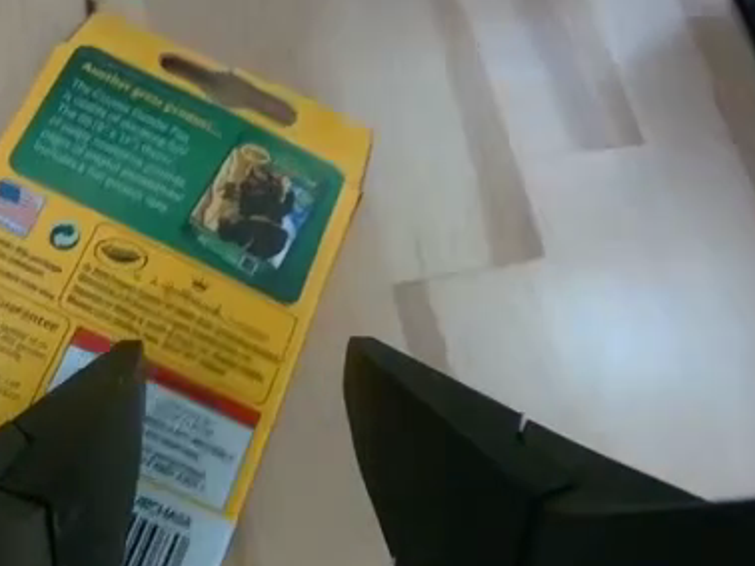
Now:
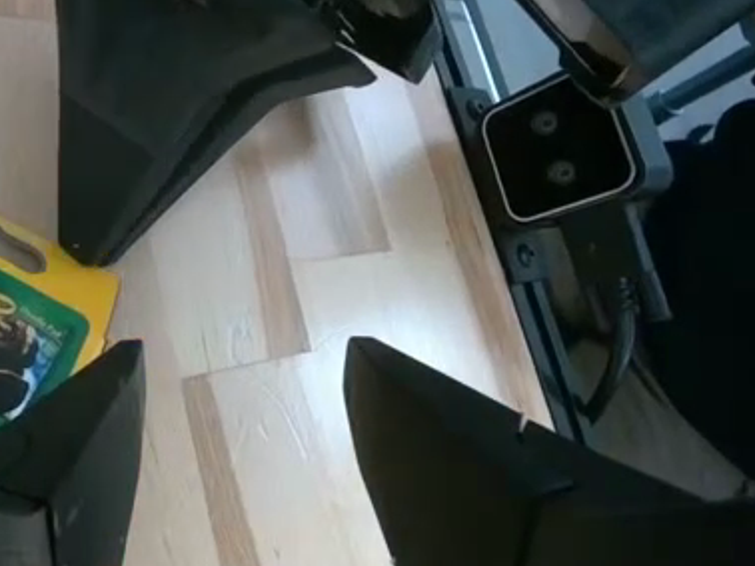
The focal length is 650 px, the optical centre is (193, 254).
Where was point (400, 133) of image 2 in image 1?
[651, 4]
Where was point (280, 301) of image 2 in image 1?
[505, 201]
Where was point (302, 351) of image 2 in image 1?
[534, 257]
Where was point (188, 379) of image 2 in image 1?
[402, 284]
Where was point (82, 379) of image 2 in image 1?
on the gripper
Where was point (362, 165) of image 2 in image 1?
[600, 43]
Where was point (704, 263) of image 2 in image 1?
out of view
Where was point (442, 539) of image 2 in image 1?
on the gripper
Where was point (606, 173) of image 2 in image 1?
out of view
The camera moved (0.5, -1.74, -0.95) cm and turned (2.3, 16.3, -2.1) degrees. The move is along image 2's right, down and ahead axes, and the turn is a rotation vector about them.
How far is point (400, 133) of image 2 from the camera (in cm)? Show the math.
Match in image 1: (651, 4)
Lens distortion: small
With the camera's turn undone = (651, 4) rotated by (-2.3, -16.3, 2.1) degrees = (418, 77)
Disparity in y = 77 - 133 = -56 px
Pixels from centre = 77 - 254 = -177 px
Depth = (focal length * move down - pixels from centre * move ahead) / disparity = (650 * (-1.74) - (-177) * (-0.95)) / (-56) = (-1131 - 168.15) / (-56) = -1299.15 / (-56) = 23.2 cm
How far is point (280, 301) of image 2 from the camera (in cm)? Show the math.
Match in image 1: (505, 201)
Lens distortion: small
With the camera's turn undone = (505, 201) rotated by (-2.3, -16.3, 2.1) degrees = (301, 238)
Disparity in y = 238 - 301 = -63 px
Pixels from centre = 238 - 254 = -16 px
Depth = (focal length * move down - pixels from centre * move ahead) / disparity = (650 * (-1.74) - (-16) * (-0.95)) / (-63) = (-1131 - 15.2) / (-63) = -1146.2 / (-63) = 18.2 cm
